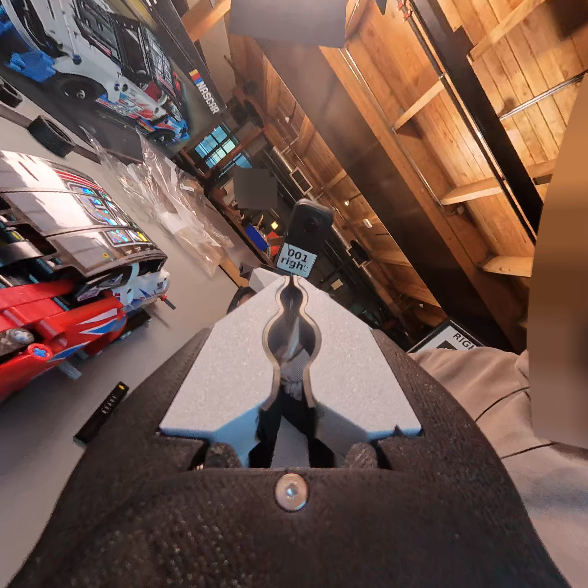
Question: Check the photo: how much farther is the point at column 527, row 43 than the point at column 319, row 472? Use centimeters.
Answer: Depth difference is 220.2 centimetres.

Question: the point at column 6, row 126 vs the point at column 458, row 258, which is further away
Answer: The point at column 458, row 258 is farther.

Question: Tell me the distance from the viewpoint to the point at column 515, row 338. Use centimeters.
Answer: Its depth is about 434.7 centimetres.

Question: At what distance from the camera does the point at column 491, row 429 appear? Use centimeters.
Answer: It's roughly 26.2 centimetres from the lens.

Question: How far away does the point at column 124, row 377 sit from the point where this was shot? Use centimeters.
Answer: It's roughly 18.8 centimetres from the lens.

